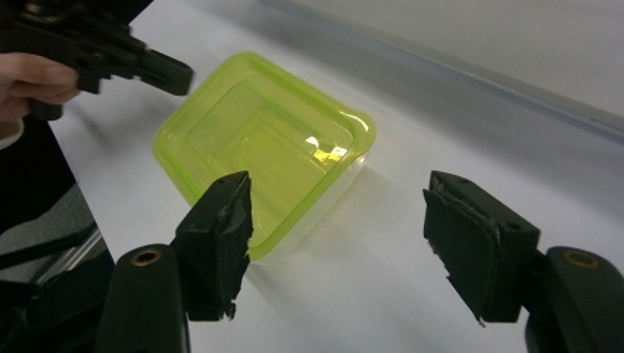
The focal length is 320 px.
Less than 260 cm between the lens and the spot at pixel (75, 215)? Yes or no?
yes
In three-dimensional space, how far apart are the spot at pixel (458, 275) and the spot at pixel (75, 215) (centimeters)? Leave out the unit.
177.2
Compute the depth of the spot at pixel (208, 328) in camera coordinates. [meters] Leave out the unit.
0.220
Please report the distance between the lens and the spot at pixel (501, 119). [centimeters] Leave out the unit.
20.8
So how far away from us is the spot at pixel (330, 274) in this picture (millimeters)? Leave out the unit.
206
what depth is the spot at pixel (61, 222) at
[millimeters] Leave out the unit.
1443
